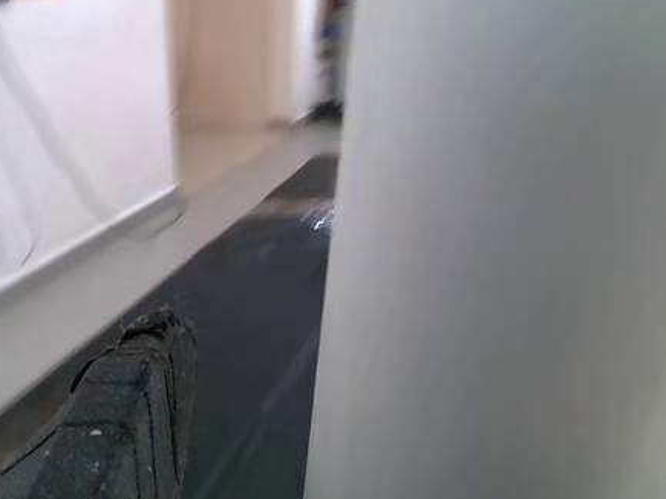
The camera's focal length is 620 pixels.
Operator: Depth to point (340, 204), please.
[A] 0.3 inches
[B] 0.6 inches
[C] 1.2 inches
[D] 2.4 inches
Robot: [D]
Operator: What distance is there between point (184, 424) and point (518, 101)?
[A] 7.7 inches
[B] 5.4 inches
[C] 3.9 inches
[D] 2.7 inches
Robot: [D]
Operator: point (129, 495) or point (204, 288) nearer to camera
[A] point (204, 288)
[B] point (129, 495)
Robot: [B]
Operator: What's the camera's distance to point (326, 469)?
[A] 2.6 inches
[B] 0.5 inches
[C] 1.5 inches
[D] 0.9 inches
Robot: [A]
